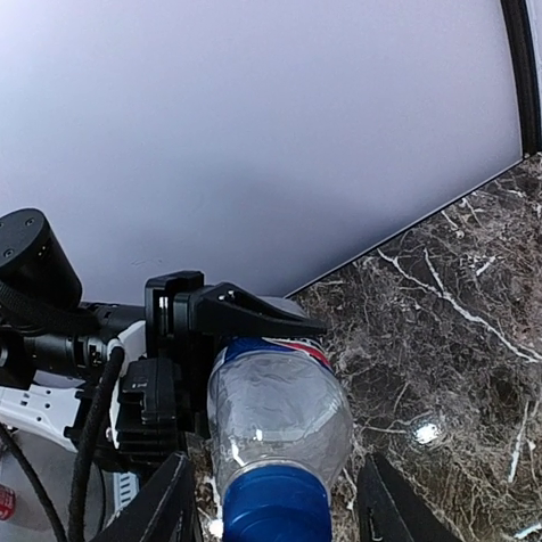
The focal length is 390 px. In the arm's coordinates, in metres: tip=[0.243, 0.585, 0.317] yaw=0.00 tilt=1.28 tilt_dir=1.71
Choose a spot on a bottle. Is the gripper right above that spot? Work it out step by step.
Bottle: at (280, 420)
Where the gripper would land: (283, 475)
Gap right in the picture ≈ -0.007 m
Gap up in the picture ≈ 0.025 m
Picture right, in the arm's axes = (cos(yaw), sin(yaw)) = (cos(0.00), sin(0.00)) = (1.000, 0.000)
Picture up, in the arm's axes = (-sin(yaw), cos(yaw)) = (0.000, 1.000)
Move = gap right × picture right + gap up × picture up = -0.007 × (1.000, 0.000) + 0.025 × (0.000, 1.000) = (-0.007, 0.025) m
Goal = tip + move = (0.243, 0.585) + (-0.007, 0.025) = (0.236, 0.610) m
Length of the move = √((-0.007)² + 0.025²) = 0.026 m
Lined up (within 0.02 m)? 0.026 ≥ 0.02, so no
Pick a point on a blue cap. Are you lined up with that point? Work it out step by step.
Blue cap: at (276, 503)
Where the gripper would land: (283, 475)
Gap right in the picture ≈ 0.000 m
Gap up in the picture ≈ -0.008 m
Picture right, in the arm's axes = (cos(yaw), sin(yaw)) = (cos(0.00), sin(0.00)) = (1.000, 0.000)
Picture up, in the arm's axes = (-sin(yaw), cos(yaw)) = (0.000, 1.000)
Move = gap right × picture right + gap up × picture up = 0.000 × (1.000, 0.000) + (-0.008) × (0.000, 1.000) = (0.000, -0.008) m
Goal = tip + move = (0.243, 0.585) + (0.000, -0.008) = (0.243, 0.577) m
Length of the move = √(0.000² + (-0.008)²) = 0.008 m
Lined up (within 0.02 m)? 0.008 < 0.02, so yes
